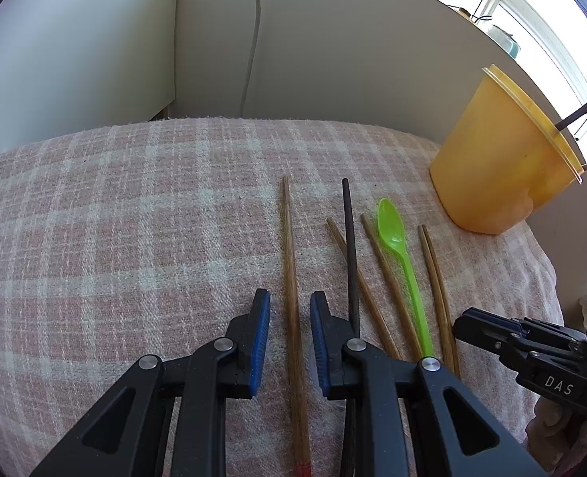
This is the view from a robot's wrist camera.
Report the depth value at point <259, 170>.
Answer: ~14.5 cm
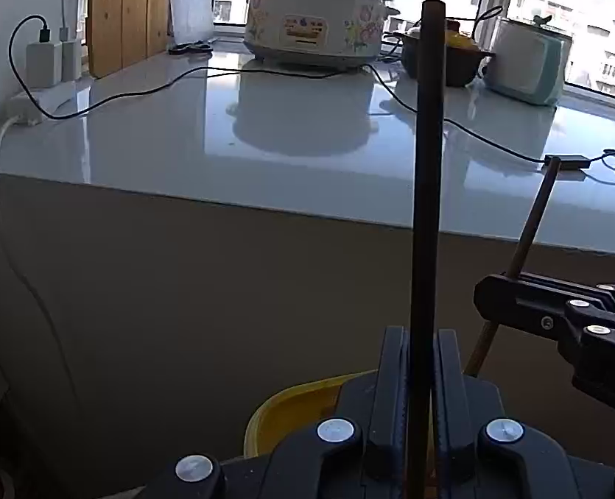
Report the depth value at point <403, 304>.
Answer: ~35.6 cm
